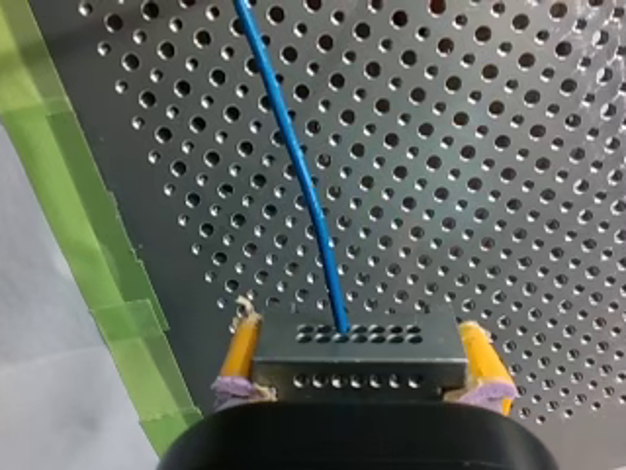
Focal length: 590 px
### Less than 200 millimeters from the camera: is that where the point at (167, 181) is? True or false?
False

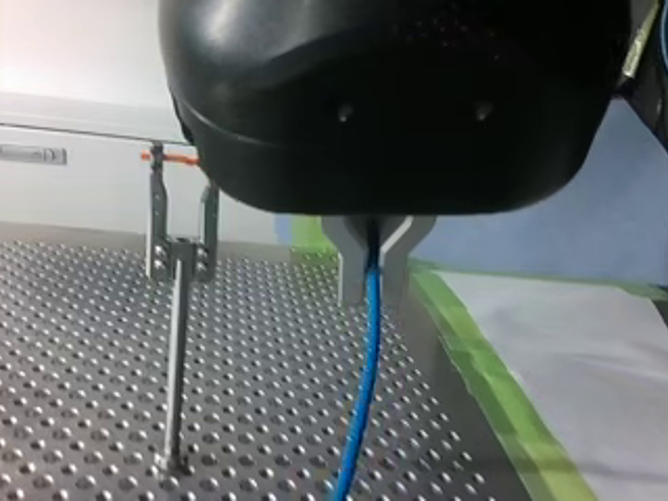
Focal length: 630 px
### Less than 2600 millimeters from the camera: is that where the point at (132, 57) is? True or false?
True

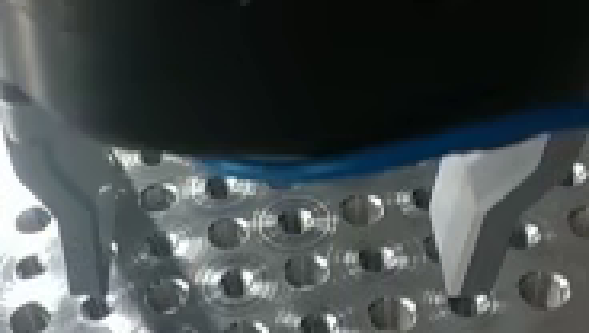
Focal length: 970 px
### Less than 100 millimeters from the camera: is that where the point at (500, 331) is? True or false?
False

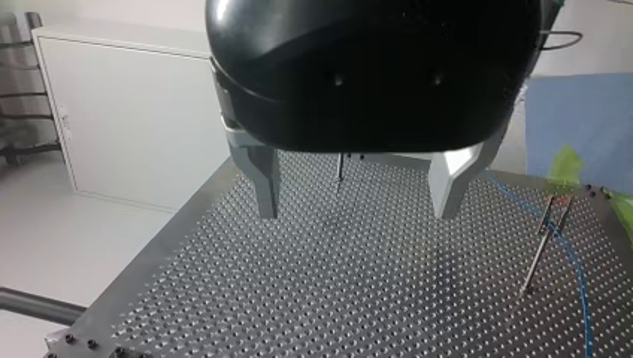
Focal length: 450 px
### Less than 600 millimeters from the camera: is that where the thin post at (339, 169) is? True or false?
False

